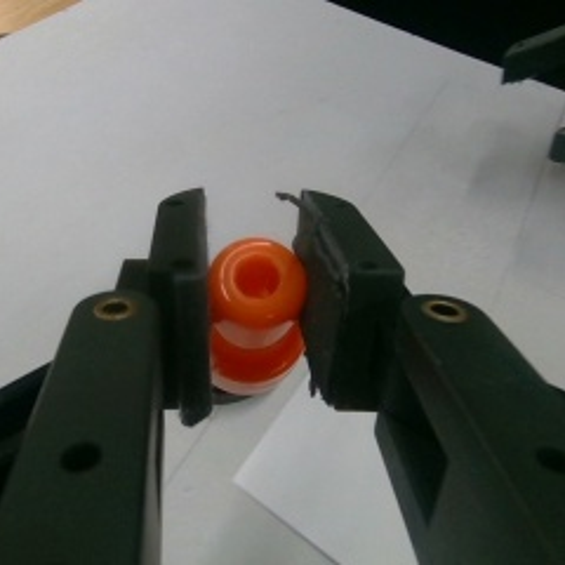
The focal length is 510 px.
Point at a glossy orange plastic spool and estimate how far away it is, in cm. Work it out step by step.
Position in the image: (255, 271)
Opposite edges: (257, 238), (257, 391)
Size in pixels = 391 - 238 = 153 px
Physical size ~ 3.4 cm
Distance from the camera = focal length * physical size / size in pixels = 510 * 3.4 / 153 = 11.3 cm
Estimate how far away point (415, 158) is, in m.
0.353
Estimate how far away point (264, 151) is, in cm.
33.8
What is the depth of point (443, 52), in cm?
45.7
